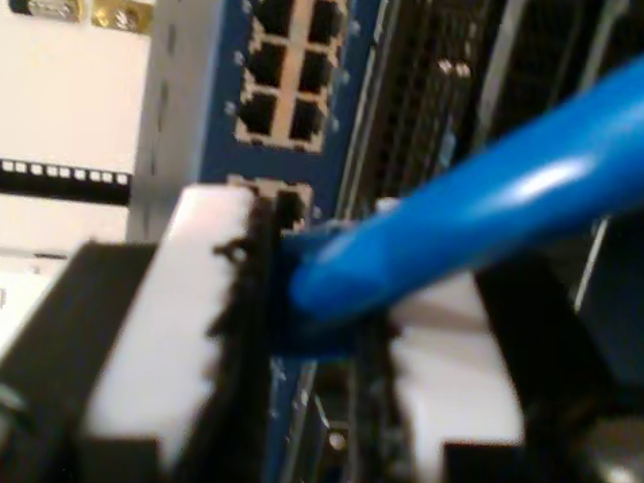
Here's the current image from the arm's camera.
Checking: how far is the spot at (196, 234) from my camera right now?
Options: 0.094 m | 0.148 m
0.094 m
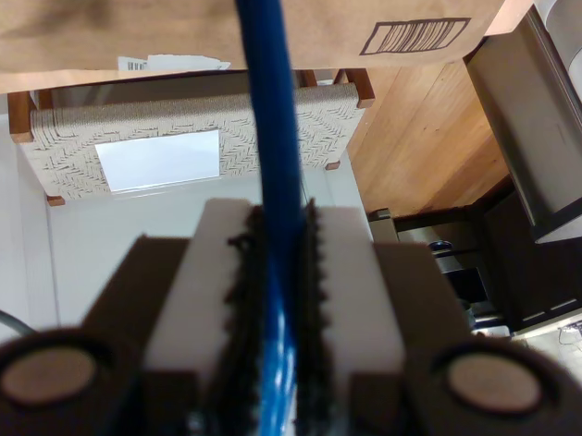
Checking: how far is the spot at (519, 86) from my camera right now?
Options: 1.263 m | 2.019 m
2.019 m
